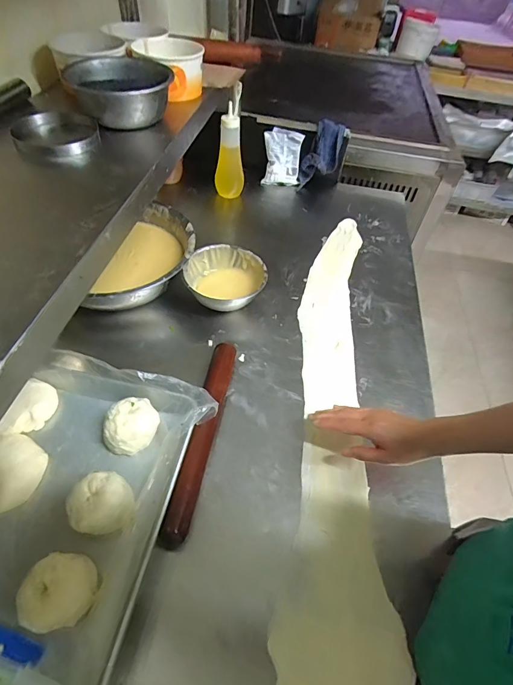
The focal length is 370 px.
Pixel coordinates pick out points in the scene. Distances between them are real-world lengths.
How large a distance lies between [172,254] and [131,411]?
0.395 m

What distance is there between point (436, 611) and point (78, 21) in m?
1.328

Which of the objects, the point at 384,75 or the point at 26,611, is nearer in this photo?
the point at 26,611

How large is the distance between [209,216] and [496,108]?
178.7 cm

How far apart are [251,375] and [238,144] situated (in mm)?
646

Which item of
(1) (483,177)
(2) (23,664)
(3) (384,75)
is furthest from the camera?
(1) (483,177)

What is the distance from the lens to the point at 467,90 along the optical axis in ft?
5.993

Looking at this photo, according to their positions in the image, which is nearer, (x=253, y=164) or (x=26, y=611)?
(x=26, y=611)

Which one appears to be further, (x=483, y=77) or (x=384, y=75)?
(x=483, y=77)

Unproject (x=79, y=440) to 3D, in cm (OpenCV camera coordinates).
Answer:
(-26.8, 14.8, 56.8)

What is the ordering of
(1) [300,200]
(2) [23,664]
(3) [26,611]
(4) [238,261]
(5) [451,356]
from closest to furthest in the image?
1. (2) [23,664]
2. (3) [26,611]
3. (4) [238,261]
4. (1) [300,200]
5. (5) [451,356]

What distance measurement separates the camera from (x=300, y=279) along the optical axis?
2.767 ft

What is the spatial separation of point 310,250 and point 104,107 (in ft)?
1.776

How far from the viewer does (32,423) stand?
56.3 cm

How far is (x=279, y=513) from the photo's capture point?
1.717 feet

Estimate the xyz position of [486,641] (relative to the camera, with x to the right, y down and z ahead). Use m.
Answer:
(0.146, 0.190, 0.238)

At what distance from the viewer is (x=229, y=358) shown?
2.102 feet

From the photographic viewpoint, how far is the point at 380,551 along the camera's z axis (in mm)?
500

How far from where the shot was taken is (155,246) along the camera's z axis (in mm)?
800

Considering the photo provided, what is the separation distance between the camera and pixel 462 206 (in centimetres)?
245.0

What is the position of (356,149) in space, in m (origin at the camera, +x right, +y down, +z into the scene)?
(0.306, -0.591, 1.145)

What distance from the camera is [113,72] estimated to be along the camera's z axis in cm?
63.1

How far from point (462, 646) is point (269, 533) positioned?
0.914 feet
